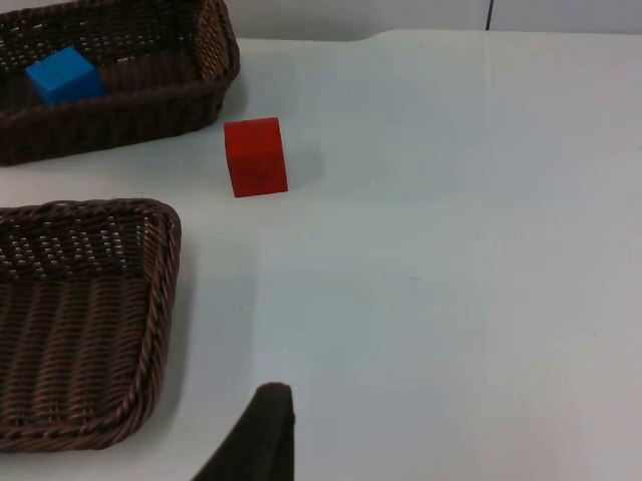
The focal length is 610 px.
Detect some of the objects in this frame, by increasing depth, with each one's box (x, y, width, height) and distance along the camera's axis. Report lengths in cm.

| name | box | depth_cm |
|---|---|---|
| brown wicker basket | [0, 199, 181, 253] | 48.3 |
| red cube | [225, 118, 63, 79] | 52.4 |
| blue cube | [26, 47, 79, 58] | 57.3 |
| brown wicker basket | [0, 0, 240, 165] | 67.5 |

